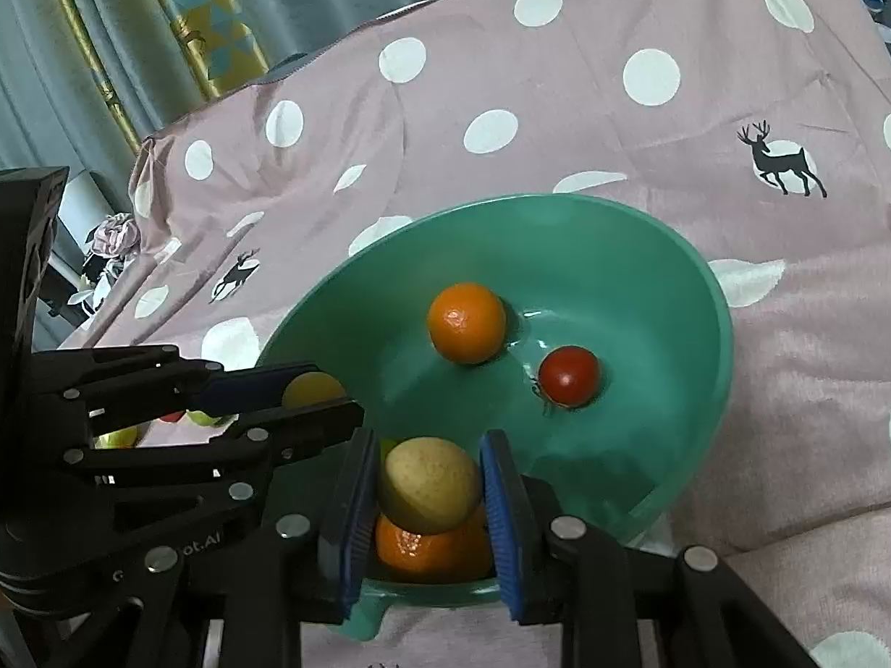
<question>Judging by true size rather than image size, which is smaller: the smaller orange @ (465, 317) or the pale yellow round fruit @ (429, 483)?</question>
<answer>pale yellow round fruit</answer>
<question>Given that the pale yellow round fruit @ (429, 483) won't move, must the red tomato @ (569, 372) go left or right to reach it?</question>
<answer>left</answer>
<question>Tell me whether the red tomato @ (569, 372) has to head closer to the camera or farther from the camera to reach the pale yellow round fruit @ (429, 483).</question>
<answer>closer</answer>
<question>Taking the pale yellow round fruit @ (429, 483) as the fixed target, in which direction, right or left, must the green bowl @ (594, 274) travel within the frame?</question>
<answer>left</answer>
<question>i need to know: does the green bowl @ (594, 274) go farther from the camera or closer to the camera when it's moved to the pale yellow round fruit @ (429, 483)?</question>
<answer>closer</answer>
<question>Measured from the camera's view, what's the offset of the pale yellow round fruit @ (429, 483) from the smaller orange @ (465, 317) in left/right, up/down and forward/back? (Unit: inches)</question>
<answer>0.7 to the left, then 1.7 down, then 5.4 back</answer>
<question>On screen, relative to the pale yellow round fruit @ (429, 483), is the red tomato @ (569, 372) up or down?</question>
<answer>up</answer>
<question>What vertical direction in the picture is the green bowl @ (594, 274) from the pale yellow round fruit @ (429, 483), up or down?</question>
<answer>up</answer>
